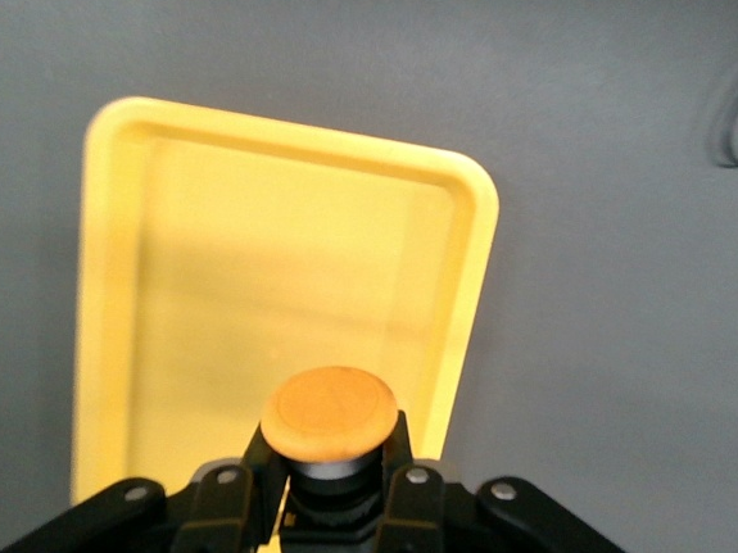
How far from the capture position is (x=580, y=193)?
338 mm

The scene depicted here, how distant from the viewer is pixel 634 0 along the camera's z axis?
31.0 centimetres

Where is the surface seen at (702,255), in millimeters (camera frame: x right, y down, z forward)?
(231, -14, 346)

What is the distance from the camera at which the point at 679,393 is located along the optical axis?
1.216 ft

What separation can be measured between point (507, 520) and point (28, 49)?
396mm

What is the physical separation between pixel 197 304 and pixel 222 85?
0.155 m

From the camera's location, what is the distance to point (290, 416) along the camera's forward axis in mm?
139

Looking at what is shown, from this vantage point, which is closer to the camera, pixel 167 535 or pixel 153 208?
pixel 167 535

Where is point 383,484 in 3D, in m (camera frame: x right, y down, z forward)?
(0.004, 0.058, 0.138)

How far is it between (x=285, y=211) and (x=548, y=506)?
0.273m

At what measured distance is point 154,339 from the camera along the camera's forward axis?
36.9cm

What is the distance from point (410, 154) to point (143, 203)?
189 millimetres

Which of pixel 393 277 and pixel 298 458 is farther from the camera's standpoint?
pixel 393 277

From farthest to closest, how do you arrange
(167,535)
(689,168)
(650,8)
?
(689,168)
(650,8)
(167,535)

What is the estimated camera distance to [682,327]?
359 mm

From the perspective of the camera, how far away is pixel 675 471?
0.386 m

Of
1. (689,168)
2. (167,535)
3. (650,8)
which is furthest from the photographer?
(689,168)

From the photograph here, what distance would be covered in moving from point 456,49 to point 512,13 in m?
0.041

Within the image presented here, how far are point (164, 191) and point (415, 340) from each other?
0.206 metres

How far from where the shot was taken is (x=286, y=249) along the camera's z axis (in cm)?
35.0

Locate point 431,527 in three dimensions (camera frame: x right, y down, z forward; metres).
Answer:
(0.012, 0.047, 0.094)

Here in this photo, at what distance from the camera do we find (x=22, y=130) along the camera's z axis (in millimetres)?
337

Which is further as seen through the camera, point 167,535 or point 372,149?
point 372,149
